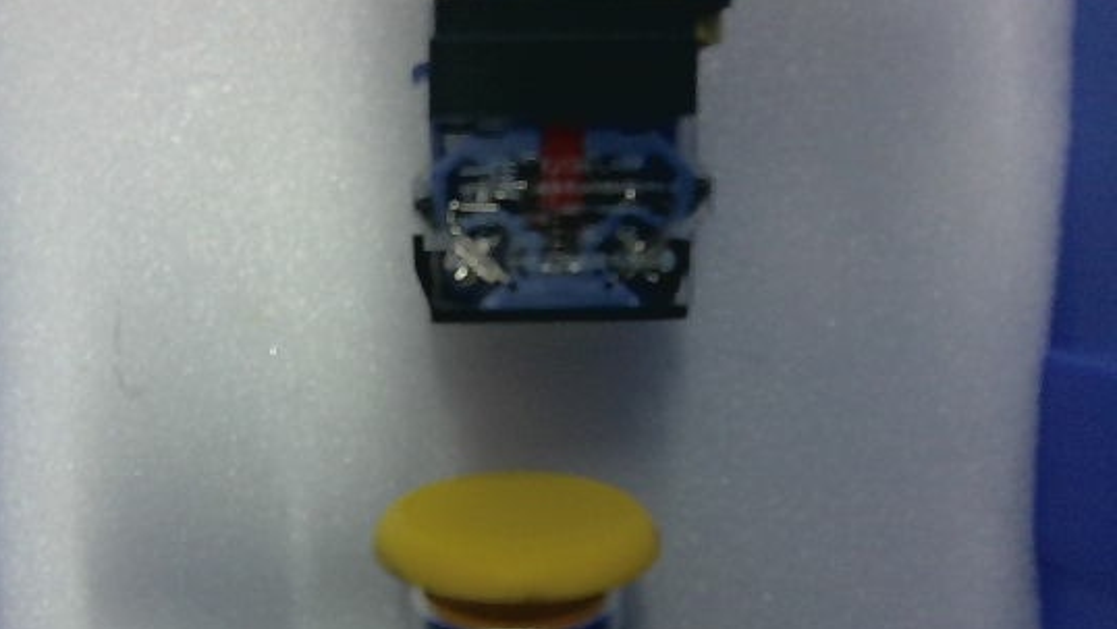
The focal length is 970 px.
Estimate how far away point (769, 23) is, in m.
0.16
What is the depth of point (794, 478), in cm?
17.4
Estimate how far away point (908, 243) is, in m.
0.17
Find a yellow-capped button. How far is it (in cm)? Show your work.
Position in the image: (515, 538)
Opposite edges: (376, 537), (657, 537)
Apparent size = 657 - 376 = 281 px
Actual size: about 4.2 cm
Depth = focal length * actual size / apparent size = 970 * 4.2 / 281 = 14.5 cm
